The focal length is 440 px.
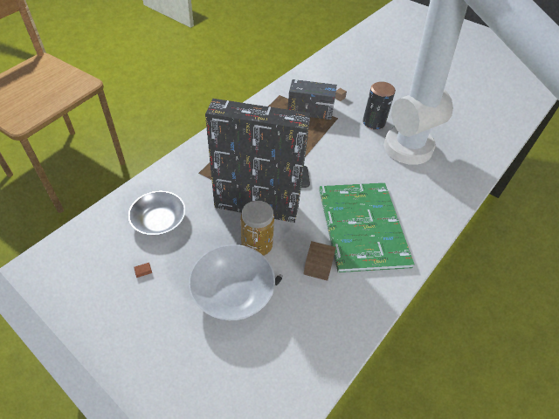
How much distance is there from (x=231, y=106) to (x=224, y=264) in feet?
1.10

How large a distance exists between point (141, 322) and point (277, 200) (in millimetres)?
393

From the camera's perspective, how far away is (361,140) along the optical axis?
1258mm

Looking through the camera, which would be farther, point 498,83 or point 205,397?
point 498,83

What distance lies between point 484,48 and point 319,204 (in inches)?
38.30

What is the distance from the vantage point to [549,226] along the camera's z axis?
2.02 m

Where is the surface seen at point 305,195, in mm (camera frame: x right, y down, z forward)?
(64, -34, 1113)

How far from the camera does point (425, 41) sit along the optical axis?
1000 millimetres

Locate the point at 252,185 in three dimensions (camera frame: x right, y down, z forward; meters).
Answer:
(-0.061, -0.054, 0.983)

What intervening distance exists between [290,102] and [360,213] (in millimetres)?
419

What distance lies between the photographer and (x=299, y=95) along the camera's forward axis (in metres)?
1.26

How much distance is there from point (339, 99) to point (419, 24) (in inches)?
23.34

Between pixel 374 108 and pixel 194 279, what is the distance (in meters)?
0.69

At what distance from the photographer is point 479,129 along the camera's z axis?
1.31 m

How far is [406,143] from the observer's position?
3.889 ft

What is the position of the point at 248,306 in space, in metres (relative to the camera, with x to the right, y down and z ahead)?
(-0.064, 0.200, 0.900)

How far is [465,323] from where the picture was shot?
169.3 centimetres

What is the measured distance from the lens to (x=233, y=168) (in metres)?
0.95

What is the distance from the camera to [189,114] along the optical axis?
2.40m
